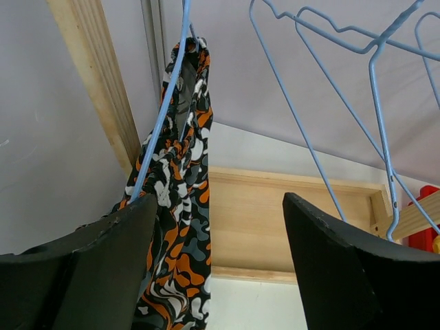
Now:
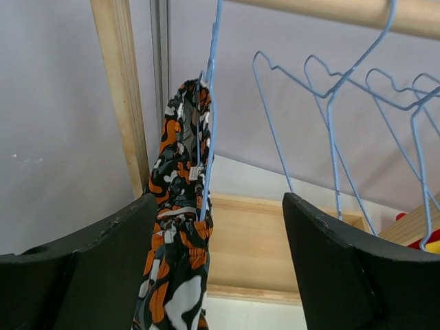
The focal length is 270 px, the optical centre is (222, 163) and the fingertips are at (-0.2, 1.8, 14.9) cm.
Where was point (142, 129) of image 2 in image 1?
[124, 101]
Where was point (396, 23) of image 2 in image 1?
out of view
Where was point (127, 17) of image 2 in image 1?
out of view
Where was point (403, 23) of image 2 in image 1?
out of view
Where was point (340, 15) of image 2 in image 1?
out of view
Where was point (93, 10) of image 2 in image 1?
out of view
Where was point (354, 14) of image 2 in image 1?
out of view
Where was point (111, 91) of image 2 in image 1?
[71, 53]
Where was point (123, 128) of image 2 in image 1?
[96, 100]
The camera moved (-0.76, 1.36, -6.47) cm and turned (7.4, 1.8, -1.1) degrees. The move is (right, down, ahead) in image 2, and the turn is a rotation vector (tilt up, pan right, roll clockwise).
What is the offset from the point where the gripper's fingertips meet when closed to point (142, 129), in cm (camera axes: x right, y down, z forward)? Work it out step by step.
Match in image 1: (124, 101)
Lens distortion: small
With the camera's turn undone = (124, 101) rotated by (-7.4, -1.8, 1.1) degrees = (117, 134)
Shift in x = 117 - 142 = -25 px
Pixels from centre = 117 - 222 = -105 px
Depth = (focal length * move right - pixels from centre * move ahead) / shift = (270 * (-0.76) - (-105) * (-6.47)) / (-25) = (-205.2 - 679.35) / (-25) = -884.55 / (-25) = 35.4 cm
Right of the camera = (x - centre x) * depth / focal length = (142 - 222) * 35.4 / 270 = -10.5 cm
Down from the camera = (y - centre y) * depth / focal length = (129 - 163) * 35.4 / 270 = -4.5 cm
From the fingertips = (right, down, depth) - fingertips = (-10.5, -4.5, 35.4) - (-0.2, 1.8, 14.9) = (-10.3, -6.3, 20.5) cm
Is that point where the fingertips would close? no
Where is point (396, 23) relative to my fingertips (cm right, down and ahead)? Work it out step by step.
Match in image 1: out of view, so can't triangulate
Depth: about 22.0 cm
Right of the camera = (x - centre x) * depth / focal length = (396 - 222) * 22.0 / 270 = 14.2 cm
Down from the camera = (y - centre y) * depth / focal length = (23 - 163) * 22.0 / 270 = -11.4 cm
From the fingertips = (right, down, depth) - fingertips = (14.2, -11.4, 22.0) - (-0.2, 1.8, 14.9) = (14.4, -13.2, 7.1) cm
Is that point where the fingertips would close? no
